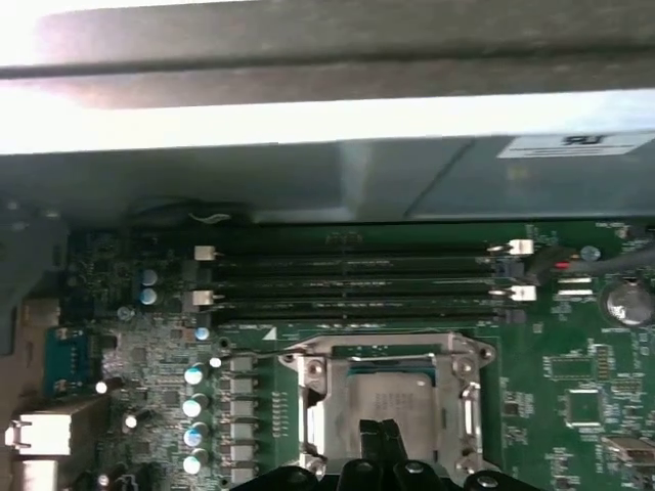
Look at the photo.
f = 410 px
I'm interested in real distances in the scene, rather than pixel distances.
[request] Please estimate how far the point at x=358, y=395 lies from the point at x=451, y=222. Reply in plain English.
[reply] About 9.3cm, straight-line.
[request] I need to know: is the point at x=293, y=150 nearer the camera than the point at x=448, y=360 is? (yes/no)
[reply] Yes.
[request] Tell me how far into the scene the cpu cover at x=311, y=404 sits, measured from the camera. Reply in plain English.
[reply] Its depth is about 19.2cm.
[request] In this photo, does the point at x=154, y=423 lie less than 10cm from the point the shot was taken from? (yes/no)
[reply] No.
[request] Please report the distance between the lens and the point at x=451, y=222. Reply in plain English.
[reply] Depth: 19.6cm.
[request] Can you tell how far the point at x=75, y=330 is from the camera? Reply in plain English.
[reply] Somewhere near 19.9cm.
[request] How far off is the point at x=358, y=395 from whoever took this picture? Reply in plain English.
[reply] I'd estimate 18.5cm.
